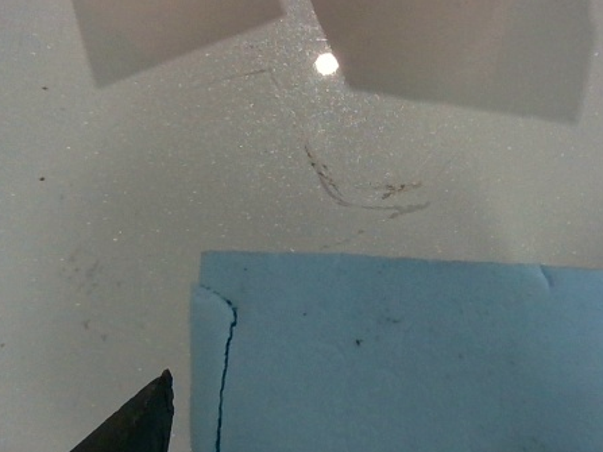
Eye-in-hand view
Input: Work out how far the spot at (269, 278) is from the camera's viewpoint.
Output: 79 mm.
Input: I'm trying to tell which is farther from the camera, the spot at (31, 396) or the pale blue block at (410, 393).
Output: The spot at (31, 396).
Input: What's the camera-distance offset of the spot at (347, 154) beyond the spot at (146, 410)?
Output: 59 mm.
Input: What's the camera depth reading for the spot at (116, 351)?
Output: 154 mm.
